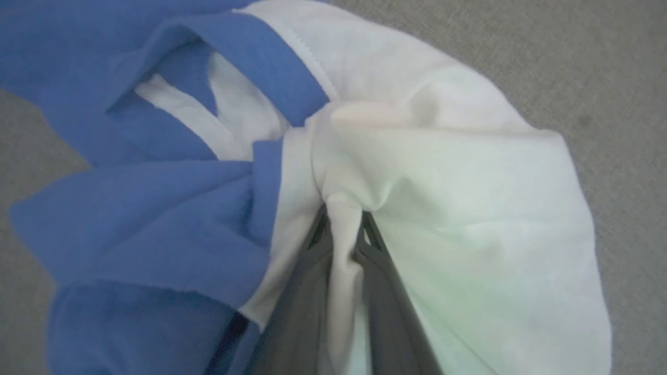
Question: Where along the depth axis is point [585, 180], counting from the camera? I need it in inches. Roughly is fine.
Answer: Its depth is about 5 in.

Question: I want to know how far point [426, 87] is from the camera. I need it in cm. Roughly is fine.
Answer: Roughly 9 cm.

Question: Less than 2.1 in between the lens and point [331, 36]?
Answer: no

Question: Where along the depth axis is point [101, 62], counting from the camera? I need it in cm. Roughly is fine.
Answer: 10 cm, roughly.

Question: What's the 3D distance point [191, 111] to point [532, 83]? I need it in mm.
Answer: Around 150 mm.

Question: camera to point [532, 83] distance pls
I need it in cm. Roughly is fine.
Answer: About 12 cm from the camera.

